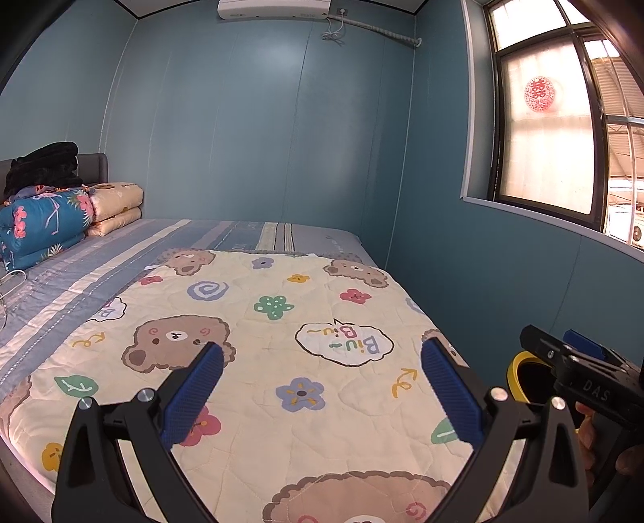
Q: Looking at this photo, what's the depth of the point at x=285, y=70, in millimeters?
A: 1382 mm.
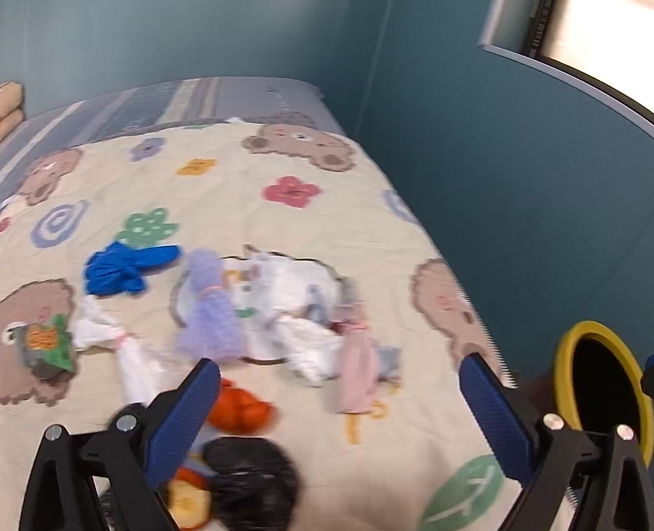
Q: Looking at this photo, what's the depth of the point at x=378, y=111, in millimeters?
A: 1366 mm.
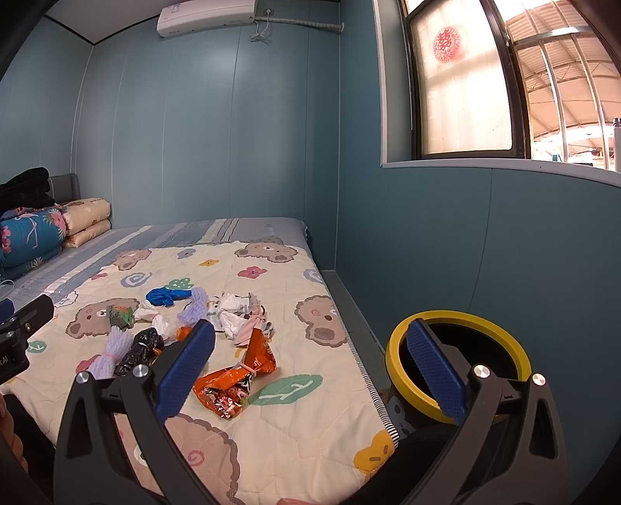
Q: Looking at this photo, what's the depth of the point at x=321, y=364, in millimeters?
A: 341 mm.
